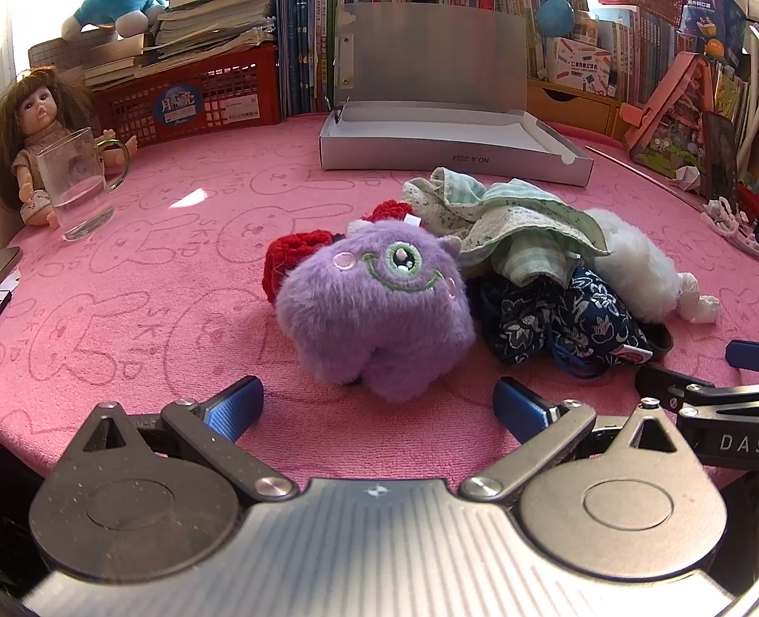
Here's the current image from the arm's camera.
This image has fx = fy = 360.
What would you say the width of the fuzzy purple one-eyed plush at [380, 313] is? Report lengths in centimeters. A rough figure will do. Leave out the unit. 7
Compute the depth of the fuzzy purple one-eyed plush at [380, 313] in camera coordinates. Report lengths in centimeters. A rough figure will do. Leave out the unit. 13
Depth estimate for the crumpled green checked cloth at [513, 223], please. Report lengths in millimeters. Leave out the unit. 147
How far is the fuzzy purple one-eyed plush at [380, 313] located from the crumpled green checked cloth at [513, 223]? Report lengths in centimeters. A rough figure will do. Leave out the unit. 7
